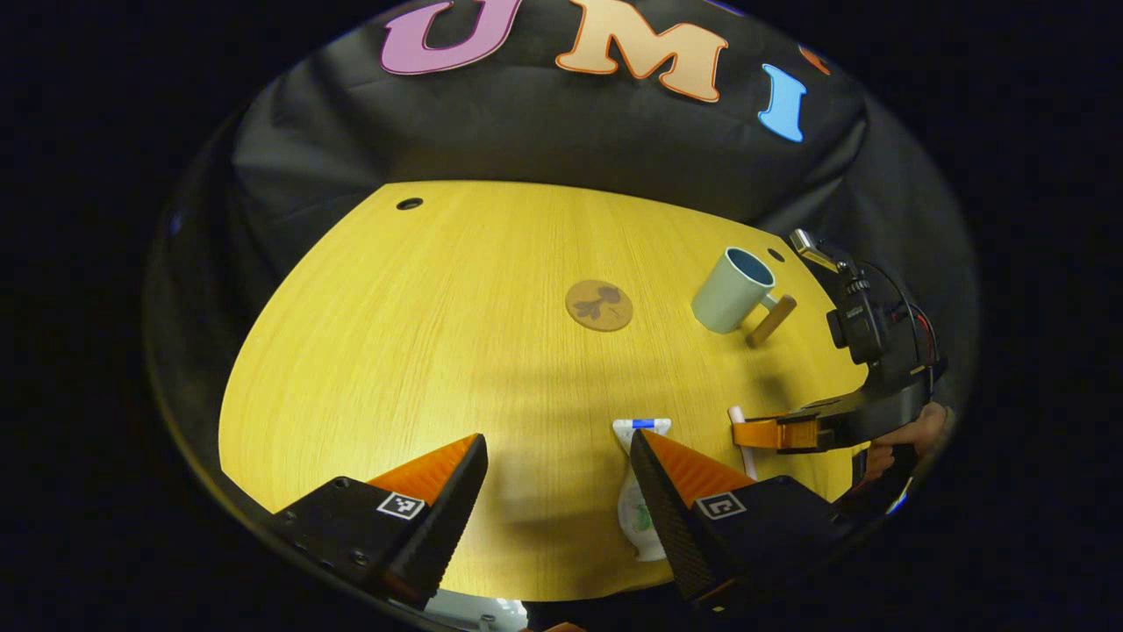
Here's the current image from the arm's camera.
(1) Grasp planning: width of the coaster?
Solution: 3.1 in
(2) What is the distance between the cup located at (734, 290) and the coaster located at (598, 304), measured point to point?
Solution: 6.1 in
